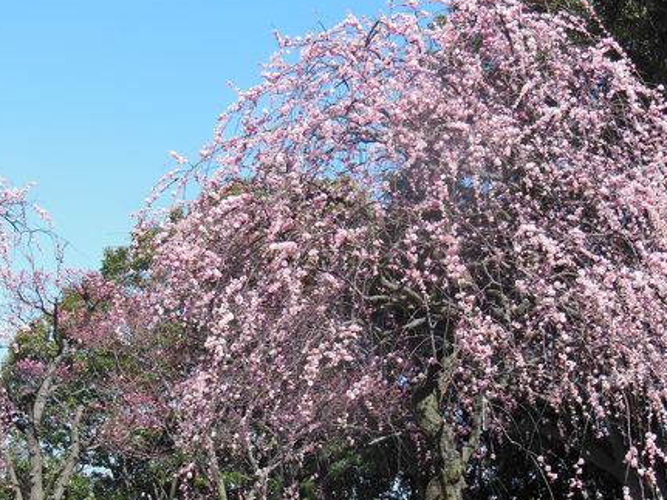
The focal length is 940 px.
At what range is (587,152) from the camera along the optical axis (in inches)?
408

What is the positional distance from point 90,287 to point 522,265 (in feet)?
40.8

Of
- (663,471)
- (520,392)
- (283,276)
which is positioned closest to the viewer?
(283,276)

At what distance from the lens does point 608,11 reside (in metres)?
16.6

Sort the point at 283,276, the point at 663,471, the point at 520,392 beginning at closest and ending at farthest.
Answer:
the point at 283,276
the point at 520,392
the point at 663,471

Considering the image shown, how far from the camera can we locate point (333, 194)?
10037 mm

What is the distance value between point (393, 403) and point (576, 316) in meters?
4.00

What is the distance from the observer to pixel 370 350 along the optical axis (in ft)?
34.6

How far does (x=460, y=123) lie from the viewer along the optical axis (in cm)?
953

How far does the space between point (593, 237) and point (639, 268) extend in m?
0.63

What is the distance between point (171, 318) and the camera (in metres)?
10.9

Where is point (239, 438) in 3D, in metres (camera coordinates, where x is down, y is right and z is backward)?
(2.64, -1.32, -13.19)

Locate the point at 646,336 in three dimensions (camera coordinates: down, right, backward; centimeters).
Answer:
(90, 324, -955)

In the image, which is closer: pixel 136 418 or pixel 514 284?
pixel 514 284

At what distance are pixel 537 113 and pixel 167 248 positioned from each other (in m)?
4.30

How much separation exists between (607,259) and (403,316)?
8.59ft

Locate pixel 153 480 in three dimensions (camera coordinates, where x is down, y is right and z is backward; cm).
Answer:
(622, -483, -2556)

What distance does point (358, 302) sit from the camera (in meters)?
10.2

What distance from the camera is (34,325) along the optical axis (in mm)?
19059

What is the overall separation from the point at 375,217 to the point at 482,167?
1.23m

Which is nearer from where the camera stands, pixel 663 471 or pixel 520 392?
pixel 520 392

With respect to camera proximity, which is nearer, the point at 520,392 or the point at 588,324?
the point at 588,324

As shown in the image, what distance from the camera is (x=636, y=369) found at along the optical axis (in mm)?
9738
